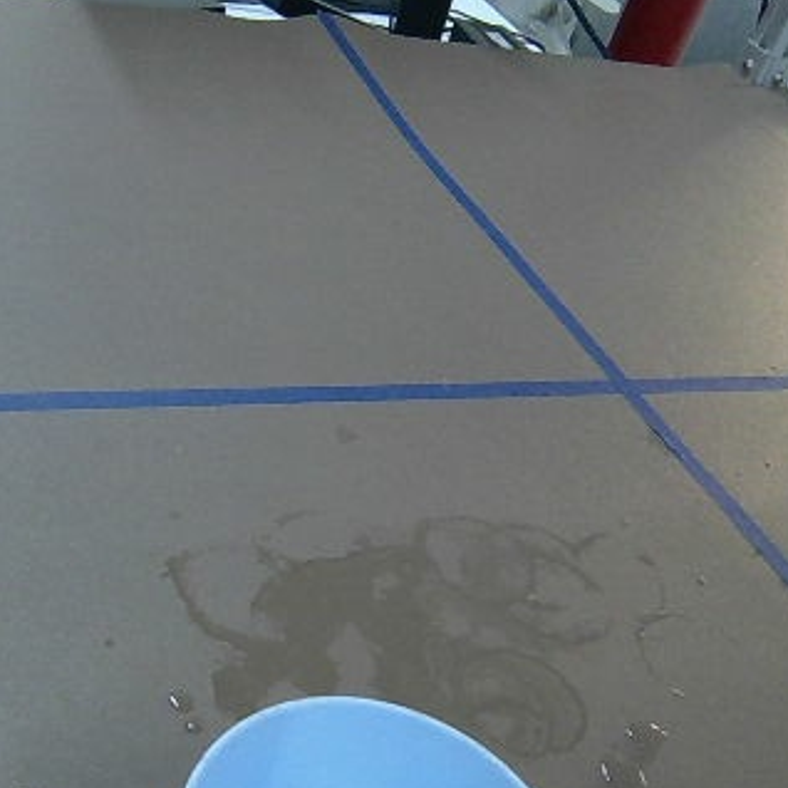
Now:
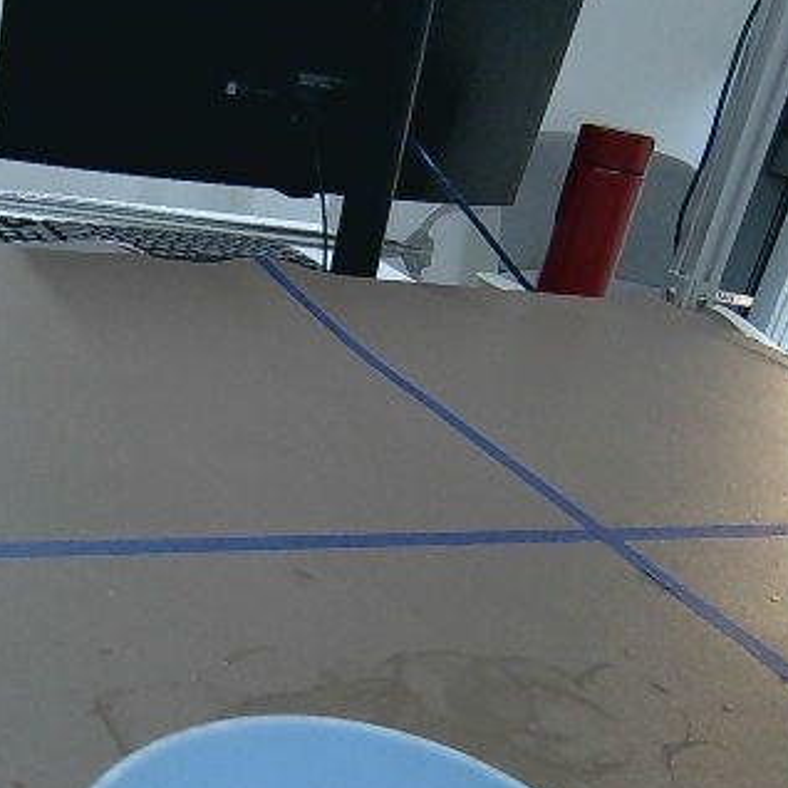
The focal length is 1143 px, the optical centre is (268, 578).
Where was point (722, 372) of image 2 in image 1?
[778, 175]
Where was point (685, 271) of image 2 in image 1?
[766, 43]
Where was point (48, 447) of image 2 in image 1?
[119, 276]
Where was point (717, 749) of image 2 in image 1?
[683, 622]
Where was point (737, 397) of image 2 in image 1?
[787, 212]
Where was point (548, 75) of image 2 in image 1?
out of view
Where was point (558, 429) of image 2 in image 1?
[602, 254]
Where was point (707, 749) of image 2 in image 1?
[675, 622]
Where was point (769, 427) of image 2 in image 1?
out of view
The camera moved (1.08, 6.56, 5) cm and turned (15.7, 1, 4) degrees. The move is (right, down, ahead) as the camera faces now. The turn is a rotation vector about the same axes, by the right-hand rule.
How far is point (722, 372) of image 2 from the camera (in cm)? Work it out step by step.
In image 1: (778, 175)
Lens distortion: small
With the camera's turn undone = (778, 175) rotated by (-15.7, -1, -4) degrees = (708, 474)
Parallax in y = 474 - 372 = 102 px
Pixels from centre = 474 - 578 = -104 px
Depth = (focal length * move down - pixels from centre * move ahead) / parallax = (1143 * 6.56 - (-104) * 5) / 102 = (7498.08 - (-520)) / 102 = 8018.08 / 102 = 78.6 cm
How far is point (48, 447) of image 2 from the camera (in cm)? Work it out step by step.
In image 1: (119, 276)
Lens distortion: small
With the camera's turn undone = (119, 276) rotated by (-15.7, -1, -4) degrees = (94, 607)
Parallax in y = 607 - 447 = 160 px
Pixels from centre = 607 - 578 = 29 px
Depth = (focal length * move down - pixels from centre * move ahead) / parallax = (1143 * 6.56 - 29 * 5) / 160 = (7498.08 - 145) / 160 = 7353.08 / 160 = 46.0 cm
